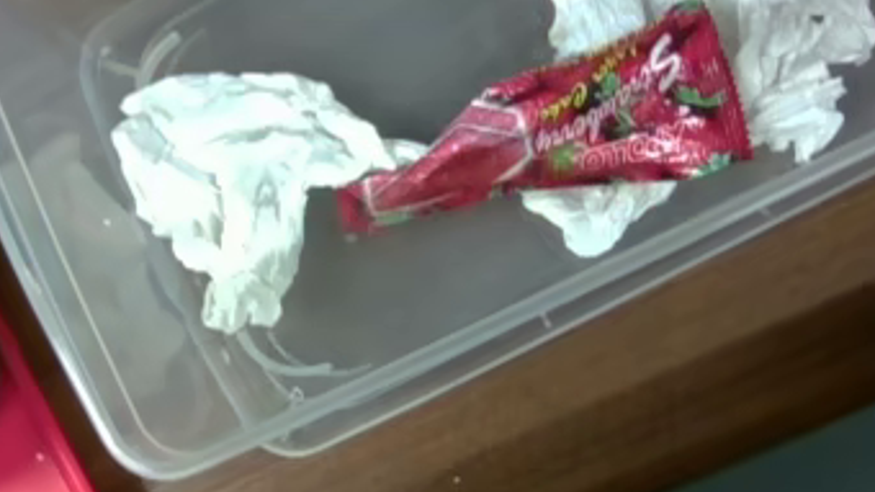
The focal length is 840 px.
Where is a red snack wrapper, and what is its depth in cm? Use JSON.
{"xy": [621, 114], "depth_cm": 27.0}
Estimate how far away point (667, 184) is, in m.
0.28
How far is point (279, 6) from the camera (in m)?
0.32
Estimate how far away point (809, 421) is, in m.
0.29
